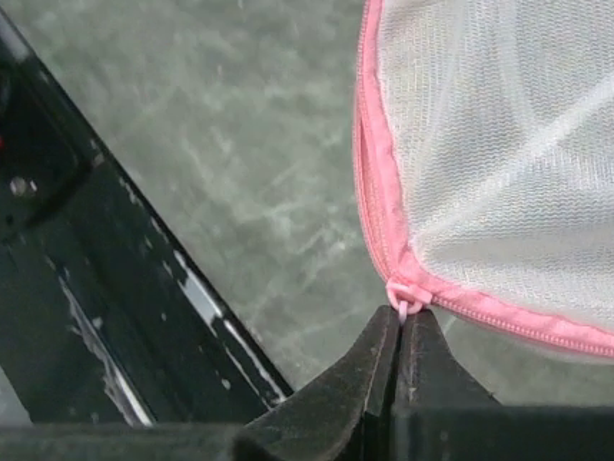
Give an estimate of the distance between the surface at (477, 43) and the surface at (133, 322). Answer in cm. No need to be exact. Tell me briefly.
Answer: The distance is about 26 centimetres.
Can you tell if the surface at (391, 16) is more than 30 centimetres away from the camera? Answer yes or no.
Answer: no
What's the range from the camera to the surface at (133, 322) (cm)? No need to be exact. Tell me briefly.
Answer: Maybe 35 centimetres.
Estimate the distance between the camera and the surface at (30, 225). Answer in cm. No need to be exact. Tell me briefly.
Answer: Maybe 40 centimetres.
What's the z-distance of the surface at (477, 43) from the camera (cm)? No need to be exact. Tell me briefly.
Answer: Approximately 14 centimetres.
